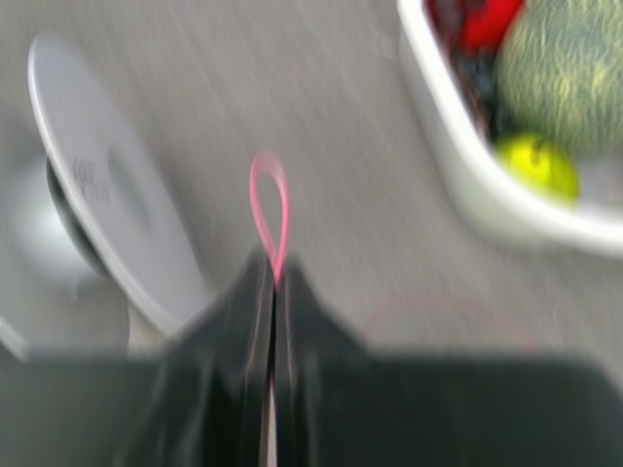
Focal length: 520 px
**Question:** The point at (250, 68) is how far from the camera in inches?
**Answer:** 18 inches

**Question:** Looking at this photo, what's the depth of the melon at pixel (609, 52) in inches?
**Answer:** 12 inches

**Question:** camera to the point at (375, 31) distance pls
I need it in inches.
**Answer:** 18 inches

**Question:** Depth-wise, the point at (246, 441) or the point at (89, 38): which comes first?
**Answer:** the point at (246, 441)

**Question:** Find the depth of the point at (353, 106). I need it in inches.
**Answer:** 17 inches

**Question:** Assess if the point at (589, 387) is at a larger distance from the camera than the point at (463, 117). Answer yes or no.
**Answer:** no

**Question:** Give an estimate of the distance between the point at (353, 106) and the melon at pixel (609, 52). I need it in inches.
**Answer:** 8 inches

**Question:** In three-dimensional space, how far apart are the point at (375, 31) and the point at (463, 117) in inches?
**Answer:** 8 inches

